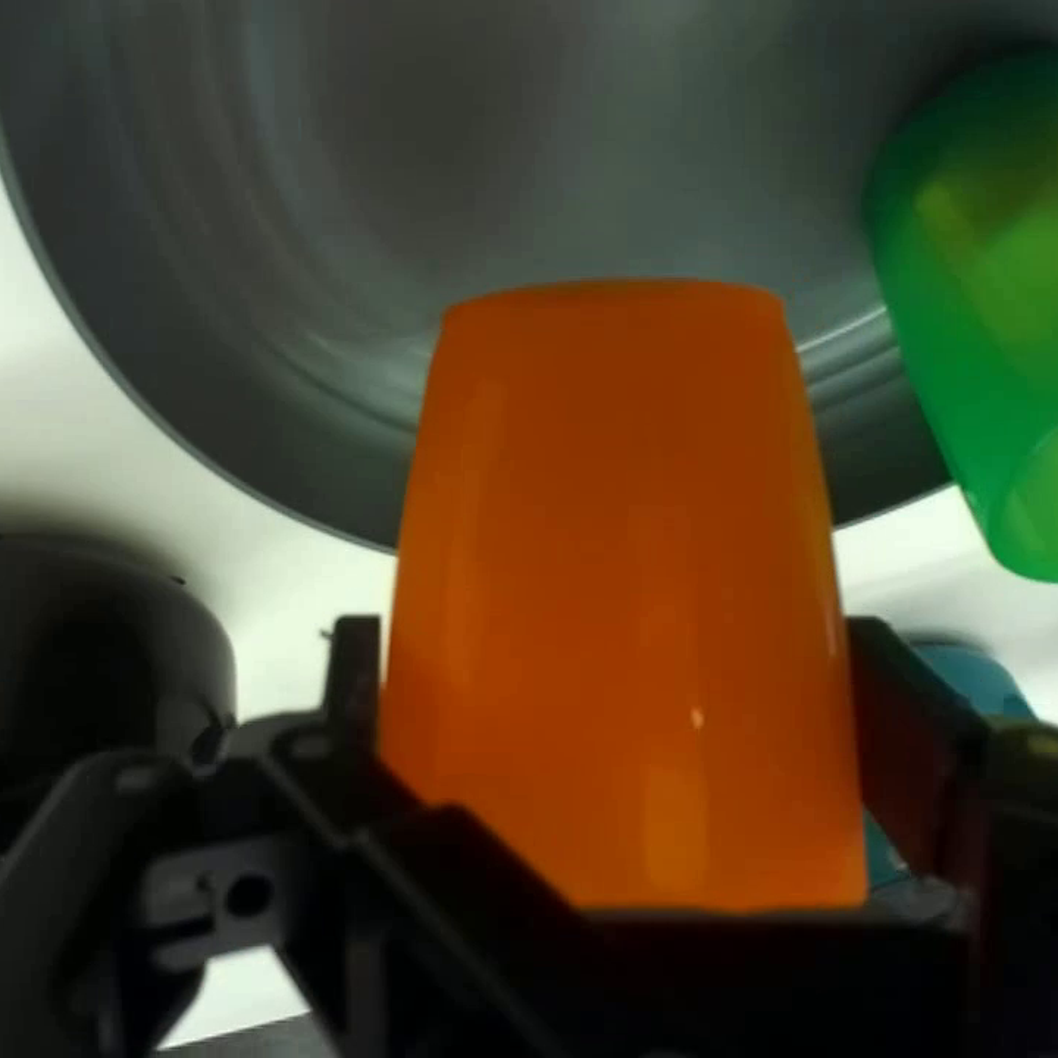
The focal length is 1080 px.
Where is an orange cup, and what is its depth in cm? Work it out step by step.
Position in the image: (617, 700)
Edge pixels: (394, 606), (837, 590)
Span in pixels = √((837 − 394)² + (606 − 590)²) = 443 px
Physical span ≈ 6.0 cm
Distance from the camera = focal length × physical span ÷ span in pixels = 1080 × 6.0 ÷ 443 = 14.6 cm
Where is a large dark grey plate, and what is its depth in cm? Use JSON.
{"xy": [304, 166], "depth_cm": 19.8}
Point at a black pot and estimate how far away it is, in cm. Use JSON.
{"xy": [11, 656], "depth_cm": 23.8}
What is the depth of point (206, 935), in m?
0.116
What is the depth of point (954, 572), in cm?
36.0
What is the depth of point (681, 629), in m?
0.135
